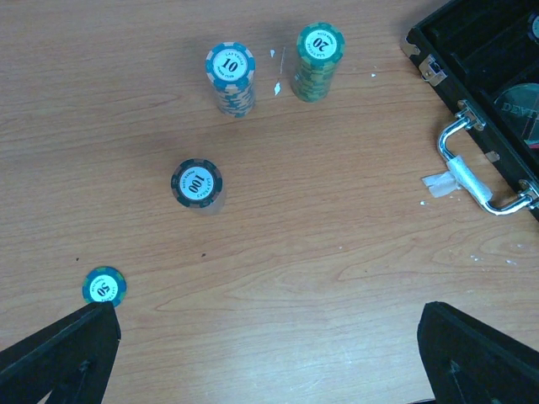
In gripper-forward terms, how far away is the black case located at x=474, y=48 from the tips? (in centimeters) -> 29.9
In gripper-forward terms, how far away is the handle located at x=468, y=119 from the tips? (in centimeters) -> 24.6
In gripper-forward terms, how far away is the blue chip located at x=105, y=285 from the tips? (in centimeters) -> 17.1
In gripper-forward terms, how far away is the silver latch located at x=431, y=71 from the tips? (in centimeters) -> 26.9
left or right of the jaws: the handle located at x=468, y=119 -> right
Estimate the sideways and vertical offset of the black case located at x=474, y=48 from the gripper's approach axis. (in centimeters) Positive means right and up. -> [21.1, 7.6]
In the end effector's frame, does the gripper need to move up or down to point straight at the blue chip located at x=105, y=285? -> down
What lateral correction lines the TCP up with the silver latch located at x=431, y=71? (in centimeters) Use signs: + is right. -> 15.7
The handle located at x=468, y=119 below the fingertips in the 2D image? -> no
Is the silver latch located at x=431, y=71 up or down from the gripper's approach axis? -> up
